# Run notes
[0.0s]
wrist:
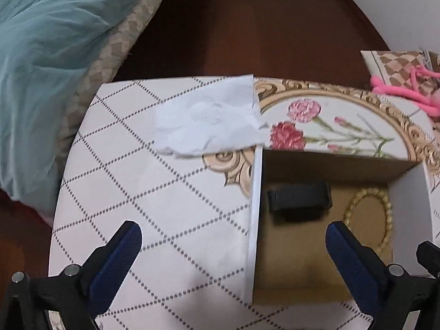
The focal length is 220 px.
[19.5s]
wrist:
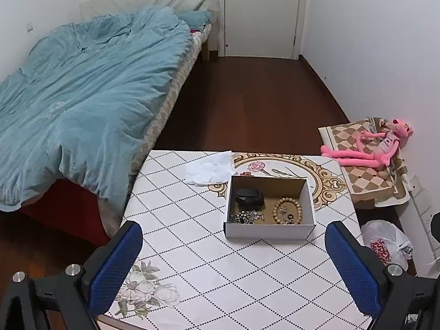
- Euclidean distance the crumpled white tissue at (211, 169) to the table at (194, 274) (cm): 28
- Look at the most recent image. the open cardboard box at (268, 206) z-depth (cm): 52
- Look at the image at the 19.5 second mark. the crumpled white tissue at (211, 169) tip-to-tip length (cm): 13
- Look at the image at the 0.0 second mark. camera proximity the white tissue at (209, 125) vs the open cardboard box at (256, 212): open cardboard box
